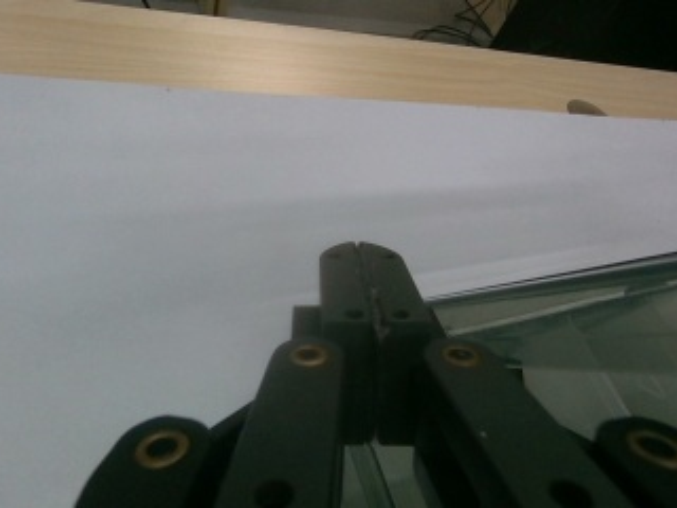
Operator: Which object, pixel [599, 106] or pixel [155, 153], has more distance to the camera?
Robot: Pixel [599, 106] sits farther back.
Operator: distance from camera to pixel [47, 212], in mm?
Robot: Depth: 176 millimeters.
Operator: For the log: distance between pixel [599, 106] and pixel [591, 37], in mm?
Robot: About 976 millimeters.
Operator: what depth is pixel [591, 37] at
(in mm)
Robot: Somewhere near 1204 millimeters.
